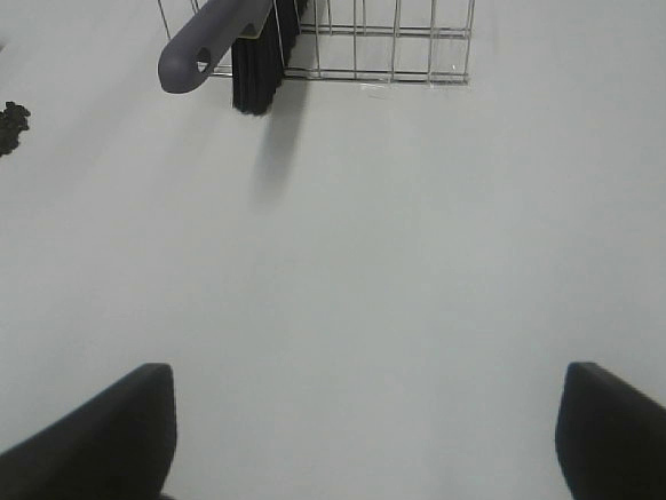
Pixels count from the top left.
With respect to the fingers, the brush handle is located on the left.
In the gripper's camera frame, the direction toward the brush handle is up.
